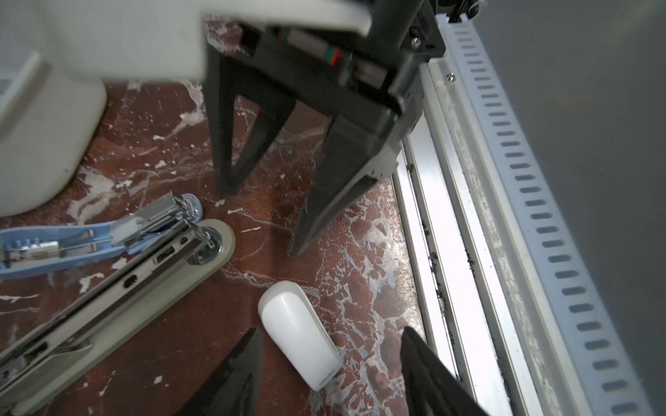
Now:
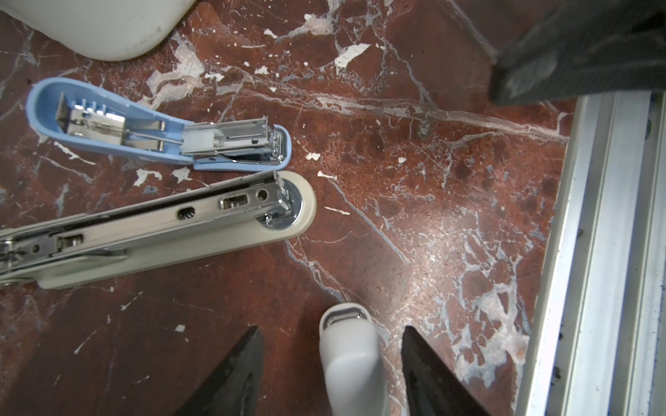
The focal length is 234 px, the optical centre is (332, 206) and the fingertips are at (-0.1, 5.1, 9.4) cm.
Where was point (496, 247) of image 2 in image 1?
[363, 199]
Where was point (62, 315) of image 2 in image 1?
out of view
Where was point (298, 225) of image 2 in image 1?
[224, 251]
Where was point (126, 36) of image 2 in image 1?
[39, 186]
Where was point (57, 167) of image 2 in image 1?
[2, 315]
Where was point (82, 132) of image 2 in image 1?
[23, 264]
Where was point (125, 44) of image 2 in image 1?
[39, 192]
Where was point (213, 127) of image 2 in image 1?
[133, 217]
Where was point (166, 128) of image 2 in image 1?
[95, 234]
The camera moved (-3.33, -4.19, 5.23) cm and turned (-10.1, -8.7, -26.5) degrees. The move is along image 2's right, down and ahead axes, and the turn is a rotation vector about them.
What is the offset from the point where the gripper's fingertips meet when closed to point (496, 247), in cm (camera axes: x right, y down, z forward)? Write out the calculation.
In image 1: (363, 199)
Lens distortion: small
Corrected for the turn = (363, 199) rotated by (10.1, 8.7, 26.5) degrees = (409, 181)
Parallax in x = 409 - 496 = -87 px
Pixels from centre = 409 - 332 = 77 px
Depth = (focal length * move right - pixels from centre * move ahead) / parallax = (234 * (-3.33) - 77 * 5.23) / (-87) = (-779.22 - 402.71) / (-87) = -1181.93 / (-87) = 13.6 cm
Right of the camera: about 9.6 cm
Down from the camera: about 2.2 cm
From the fingertips = (right, down, depth) - fingertips = (9.6, 2.2, 13.6) - (-0.1, 5.1, 9.4) = (9.7, -2.9, 4.2) cm
Would closing now pinch that exact spot? no
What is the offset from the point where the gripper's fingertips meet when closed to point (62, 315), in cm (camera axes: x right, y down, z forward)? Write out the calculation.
In image 1: out of view, so can't triangulate
Estimated depth: about 12.9 cm
Right of the camera: about -14.9 cm
Down from the camera: about 5.7 cm
From the fingertips = (right, down, depth) - fingertips = (-14.9, 5.7, 12.9) - (-0.1, 5.1, 9.4) = (-14.8, 0.6, 3.5) cm
Would closing now pinch that exact spot? no
